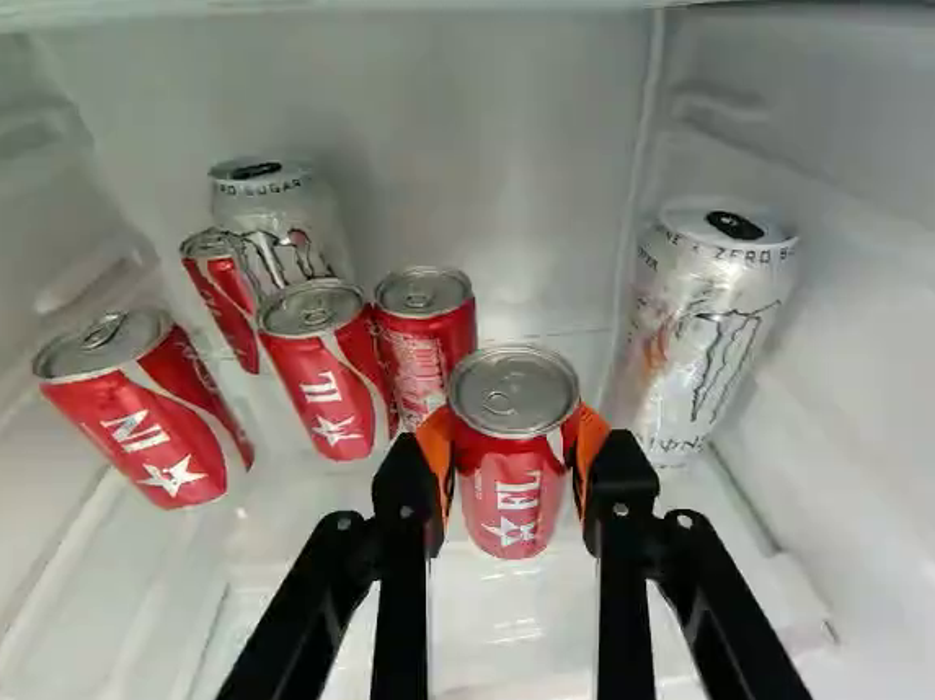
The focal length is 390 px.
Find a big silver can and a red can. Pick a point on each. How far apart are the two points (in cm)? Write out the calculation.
Big silver can: pixel (713, 278), depth ≈ 15.2 cm
Red can: pixel (129, 381), depth ≈ 17.2 cm
Difference across the image ≈ 25.4 cm
Depth difference = 17.2 - 15.2 = 2.0 cm
Distance = √(difference across the image² + depth difference²) = √(25.4² + 2.0²) = 25.5 cm
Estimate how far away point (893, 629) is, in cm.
14.8
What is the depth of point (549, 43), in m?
0.254
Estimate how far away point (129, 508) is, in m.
0.241
